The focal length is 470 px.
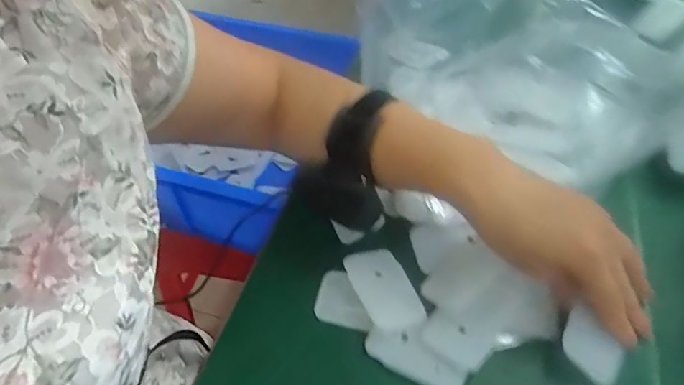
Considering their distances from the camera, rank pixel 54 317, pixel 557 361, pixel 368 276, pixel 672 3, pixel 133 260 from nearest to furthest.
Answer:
pixel 54 317, pixel 133 260, pixel 557 361, pixel 368 276, pixel 672 3

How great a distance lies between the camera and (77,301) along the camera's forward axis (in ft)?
0.665

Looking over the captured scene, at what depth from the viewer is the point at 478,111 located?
0.468 meters

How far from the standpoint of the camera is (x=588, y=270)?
289 millimetres

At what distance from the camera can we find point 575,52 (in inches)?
13.65

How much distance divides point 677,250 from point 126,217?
42.3cm

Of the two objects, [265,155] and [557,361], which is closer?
[557,361]

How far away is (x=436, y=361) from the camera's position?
317mm

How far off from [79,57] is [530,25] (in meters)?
0.330

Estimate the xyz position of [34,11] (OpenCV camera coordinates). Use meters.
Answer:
(-0.121, -0.071, 0.185)

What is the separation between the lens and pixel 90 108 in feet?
0.662

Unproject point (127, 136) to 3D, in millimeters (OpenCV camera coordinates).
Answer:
(-102, -27, 224)

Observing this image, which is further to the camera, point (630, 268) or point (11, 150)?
point (630, 268)

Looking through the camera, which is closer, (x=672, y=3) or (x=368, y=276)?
(x=368, y=276)

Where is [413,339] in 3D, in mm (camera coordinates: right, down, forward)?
(50, 102, 328)

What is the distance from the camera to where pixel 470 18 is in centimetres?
38.1

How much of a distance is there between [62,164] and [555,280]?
0.939ft

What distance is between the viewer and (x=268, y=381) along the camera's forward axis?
0.340 meters

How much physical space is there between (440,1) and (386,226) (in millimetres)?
184

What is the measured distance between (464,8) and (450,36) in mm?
24

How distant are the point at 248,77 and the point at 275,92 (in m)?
0.025

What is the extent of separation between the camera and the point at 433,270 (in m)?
0.368

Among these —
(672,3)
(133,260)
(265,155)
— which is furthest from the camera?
(265,155)
